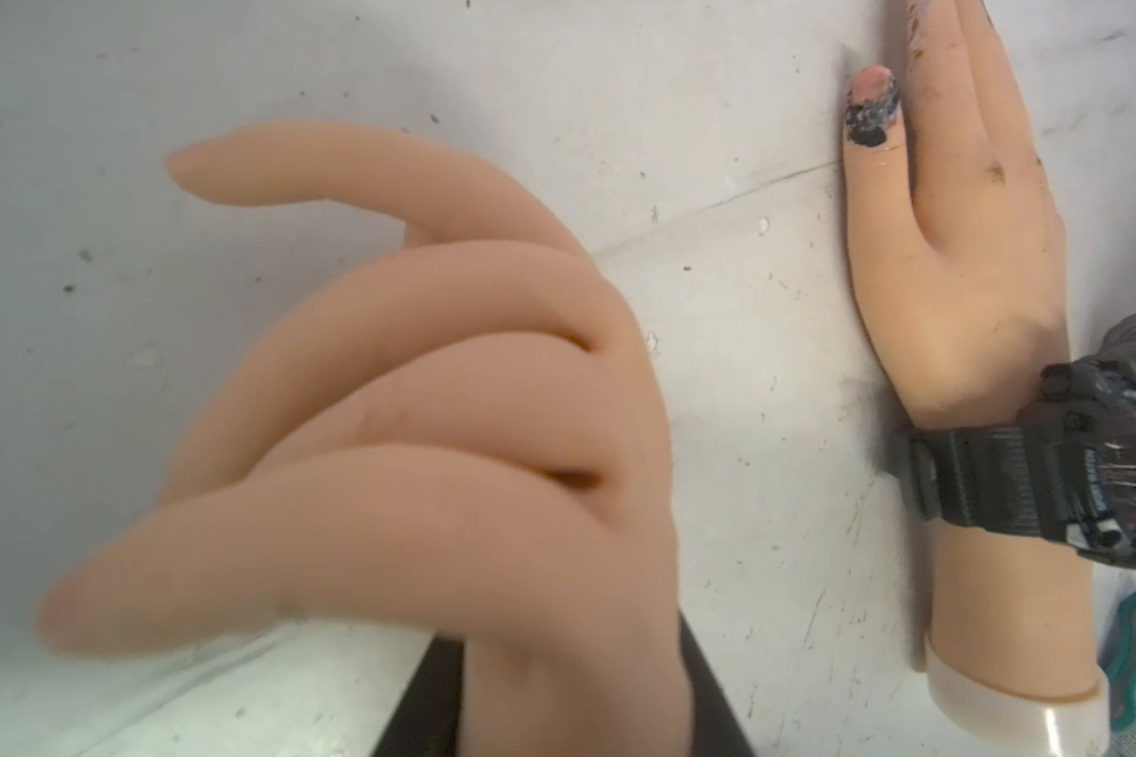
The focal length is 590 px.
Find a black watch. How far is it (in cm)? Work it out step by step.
Location: (1080, 477)
Edge pixels: (1033, 536), (1078, 361)
Size in pixels = sqrt((1078 - 1033)**2 + (536 - 361)**2) = 181 px
Actual size ~ 4.8 cm
Distance = focal length * actual size / size in pixels = 590 * 4.8 / 181 = 15.6 cm
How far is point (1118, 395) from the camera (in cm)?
16.4
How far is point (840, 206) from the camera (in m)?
0.198
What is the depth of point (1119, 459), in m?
0.162
